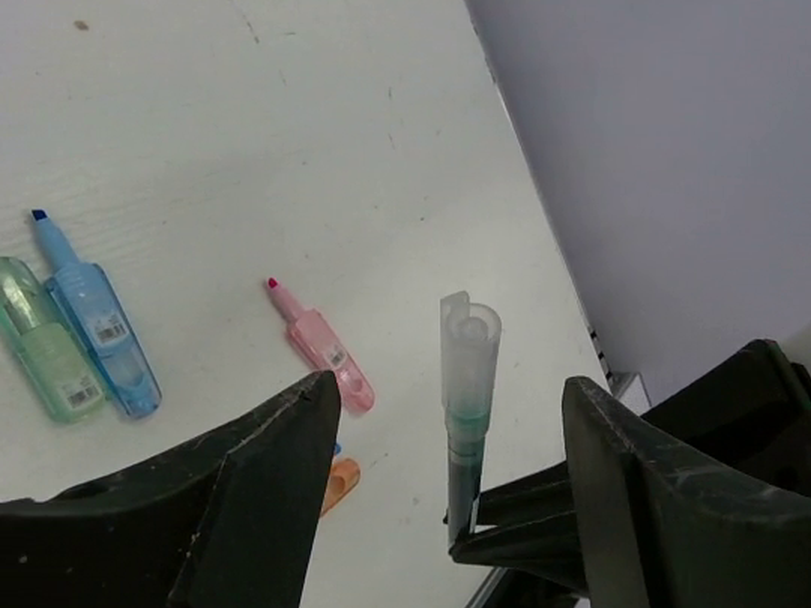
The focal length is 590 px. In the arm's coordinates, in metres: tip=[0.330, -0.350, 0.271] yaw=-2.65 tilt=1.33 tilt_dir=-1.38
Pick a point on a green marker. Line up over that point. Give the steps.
Green marker: pixel (65, 380)
Going straight down, the gripper lands at: (92, 445)
Gap right in the picture ≈ -0.022 m
Gap up in the picture ≈ 0.029 m
Picture right, in the arm's axes = (cos(yaw), sin(yaw)) = (cos(-2.65), sin(-2.65)) = (-0.882, -0.472)
Picture up, in the arm's axes = (-sin(yaw), cos(yaw)) = (0.472, -0.882)
Move = gap right · picture right + gap up · picture up = -0.022 · (-0.882, -0.472) + 0.029 · (0.472, -0.882) = (0.033, -0.015) m
Goal = tip + move = (0.330, -0.350) + (0.033, -0.015) = (0.363, -0.365) m
Distance to move = √(0.033² + (-0.015)²) = 0.036 m
Lined up already (within 0.02 m)? 0.036 ≥ 0.02, so no
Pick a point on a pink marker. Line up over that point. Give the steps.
Pink marker: pixel (311, 335)
Going straight down, the gripper lands at: (92, 445)
Gap right in the picture ≈ 0.114 m
Gap up in the picture ≈ 0.081 m
Picture right, in the arm's axes = (cos(yaw), sin(yaw)) = (cos(-2.65), sin(-2.65)) = (-0.882, -0.472)
Picture up, in the arm's axes = (-sin(yaw), cos(yaw)) = (0.472, -0.882)
Move = gap right · picture right + gap up · picture up = 0.114 · (-0.882, -0.472) + 0.081 · (0.472, -0.882) = (-0.062, -0.125) m
Goal = tip + move = (0.330, -0.350) + (-0.062, -0.125) = (0.268, -0.475) m
Distance to move = √((-0.062)² + (-0.125)²) = 0.140 m
Lined up already (within 0.02 m)? 0.140 ≥ 0.02, so no
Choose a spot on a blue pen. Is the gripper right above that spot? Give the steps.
Blue pen: pixel (81, 290)
Going straight down, the gripper lands at: (92, 445)
Gap right in the picture ≈ -0.024 m
Gap up in the picture ≈ 0.074 m
Picture right, in the arm's axes = (cos(yaw), sin(yaw)) = (cos(-2.65), sin(-2.65)) = (-0.882, -0.472)
Picture up, in the arm's axes = (-sin(yaw), cos(yaw)) = (0.472, -0.882)
Move = gap right · picture right + gap up · picture up = -0.024 · (-0.882, -0.472) + 0.074 · (0.472, -0.882) = (0.056, -0.054) m
Goal = tip + move = (0.330, -0.350) + (0.056, -0.054) = (0.386, -0.404) m
Distance to move = √(0.056² + (-0.054)²) = 0.078 m
Lined up (within 0.02 m)? 0.078 ≥ 0.02, so no
